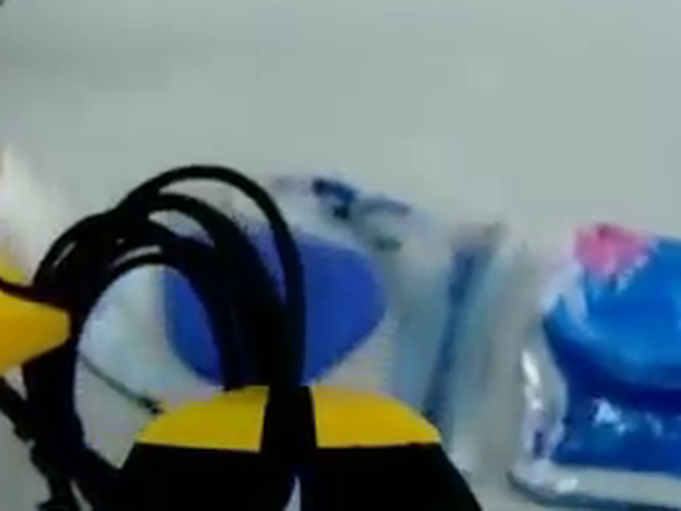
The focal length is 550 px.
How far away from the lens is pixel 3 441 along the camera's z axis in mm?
250

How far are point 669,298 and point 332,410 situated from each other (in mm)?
149

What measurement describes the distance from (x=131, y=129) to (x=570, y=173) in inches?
10.73

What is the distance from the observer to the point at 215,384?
23.2cm

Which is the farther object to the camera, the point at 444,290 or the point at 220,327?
the point at 444,290

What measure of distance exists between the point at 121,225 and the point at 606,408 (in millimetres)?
170

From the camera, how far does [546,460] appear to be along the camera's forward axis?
0.576ft

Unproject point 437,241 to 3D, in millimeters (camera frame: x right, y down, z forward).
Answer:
(40, -5, 229)

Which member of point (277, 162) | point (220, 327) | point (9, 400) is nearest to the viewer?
point (220, 327)

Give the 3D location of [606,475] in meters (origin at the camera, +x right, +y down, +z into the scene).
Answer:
(0.094, 0.081, 0.169)

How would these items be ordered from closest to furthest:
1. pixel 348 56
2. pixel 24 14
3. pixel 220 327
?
pixel 220 327
pixel 348 56
pixel 24 14

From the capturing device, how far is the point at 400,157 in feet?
0.887

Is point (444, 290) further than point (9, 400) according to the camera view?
Yes

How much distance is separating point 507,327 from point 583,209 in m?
0.078

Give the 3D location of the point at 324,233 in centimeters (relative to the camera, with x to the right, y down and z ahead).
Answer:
(-0.7, -1.0, 25.5)

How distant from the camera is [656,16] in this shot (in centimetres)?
26.1

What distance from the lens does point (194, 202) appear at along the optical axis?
5.77 inches

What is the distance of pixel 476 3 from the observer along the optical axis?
0.308 meters

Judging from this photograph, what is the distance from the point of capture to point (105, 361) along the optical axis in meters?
0.246

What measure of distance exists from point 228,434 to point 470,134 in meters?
0.212

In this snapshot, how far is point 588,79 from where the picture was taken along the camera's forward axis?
25.8cm

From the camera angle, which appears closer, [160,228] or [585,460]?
[160,228]

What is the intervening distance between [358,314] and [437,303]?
32 mm
